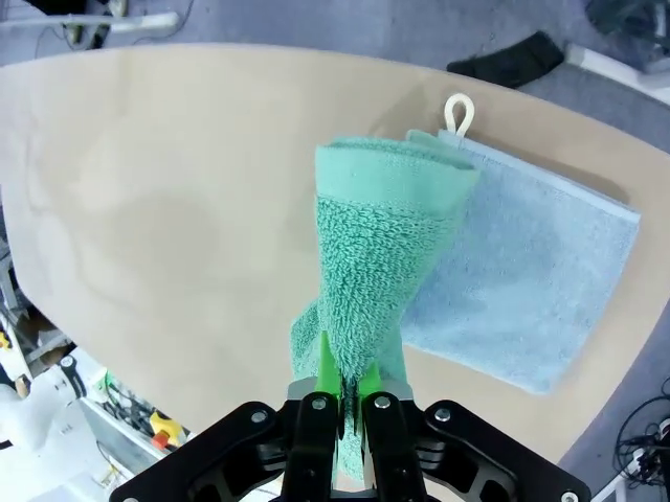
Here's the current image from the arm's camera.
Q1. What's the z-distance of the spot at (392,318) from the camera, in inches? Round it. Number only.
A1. 5

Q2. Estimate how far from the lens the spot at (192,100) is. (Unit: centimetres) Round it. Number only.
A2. 35

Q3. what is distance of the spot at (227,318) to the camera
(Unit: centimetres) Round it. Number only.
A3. 43

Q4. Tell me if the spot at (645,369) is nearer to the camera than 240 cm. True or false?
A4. True.

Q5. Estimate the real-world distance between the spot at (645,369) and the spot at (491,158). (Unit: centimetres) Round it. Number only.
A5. 138

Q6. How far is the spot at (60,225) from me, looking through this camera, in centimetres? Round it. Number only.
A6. 55

